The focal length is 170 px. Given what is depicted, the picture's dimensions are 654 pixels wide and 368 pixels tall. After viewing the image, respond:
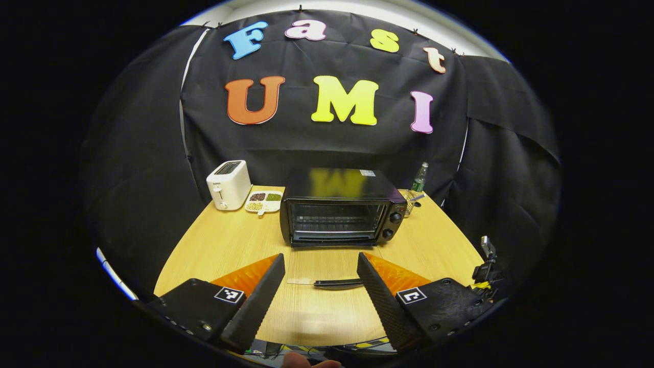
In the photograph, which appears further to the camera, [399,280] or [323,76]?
[323,76]

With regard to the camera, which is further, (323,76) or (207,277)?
(323,76)

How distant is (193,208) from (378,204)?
93.2 centimetres

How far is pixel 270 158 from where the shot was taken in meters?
0.753

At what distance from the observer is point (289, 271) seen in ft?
1.173

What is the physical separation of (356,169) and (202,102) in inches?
31.98

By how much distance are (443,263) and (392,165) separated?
0.627 metres

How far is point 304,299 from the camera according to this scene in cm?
28.6

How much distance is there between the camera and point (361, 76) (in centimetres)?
62.1

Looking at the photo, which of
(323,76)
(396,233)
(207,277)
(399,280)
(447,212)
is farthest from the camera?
(447,212)

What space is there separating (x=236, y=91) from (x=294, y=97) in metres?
0.294

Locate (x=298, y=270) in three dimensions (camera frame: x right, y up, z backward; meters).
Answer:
(-0.072, -0.239, -0.364)

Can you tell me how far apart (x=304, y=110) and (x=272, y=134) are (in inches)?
7.78

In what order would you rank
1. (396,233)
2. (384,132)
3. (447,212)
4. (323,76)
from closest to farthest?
1. (396,233)
2. (323,76)
3. (384,132)
4. (447,212)

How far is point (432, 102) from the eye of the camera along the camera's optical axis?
65.4cm

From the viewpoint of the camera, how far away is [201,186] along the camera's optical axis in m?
0.730

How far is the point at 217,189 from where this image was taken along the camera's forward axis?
47.2 centimetres

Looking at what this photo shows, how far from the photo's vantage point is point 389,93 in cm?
66.7

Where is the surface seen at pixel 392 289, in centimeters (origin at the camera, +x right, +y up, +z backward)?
(4.3, -7.4, -7.9)

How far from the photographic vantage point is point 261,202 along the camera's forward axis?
0.604 m

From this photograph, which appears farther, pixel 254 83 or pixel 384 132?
pixel 384 132

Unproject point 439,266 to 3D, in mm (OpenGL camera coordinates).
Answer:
(341, -270, -350)

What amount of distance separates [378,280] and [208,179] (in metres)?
0.591
